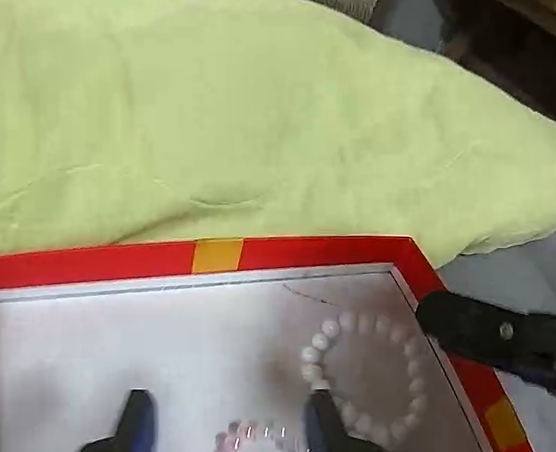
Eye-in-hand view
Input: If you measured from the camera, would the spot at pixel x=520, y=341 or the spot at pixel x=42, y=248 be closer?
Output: spot at pixel x=520, y=341
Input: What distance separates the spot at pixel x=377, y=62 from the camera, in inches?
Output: 13.1
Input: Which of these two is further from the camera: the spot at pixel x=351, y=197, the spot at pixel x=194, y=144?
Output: spot at pixel x=351, y=197
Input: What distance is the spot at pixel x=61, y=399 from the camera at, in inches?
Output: 6.8
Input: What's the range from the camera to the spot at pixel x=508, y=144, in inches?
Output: 13.3
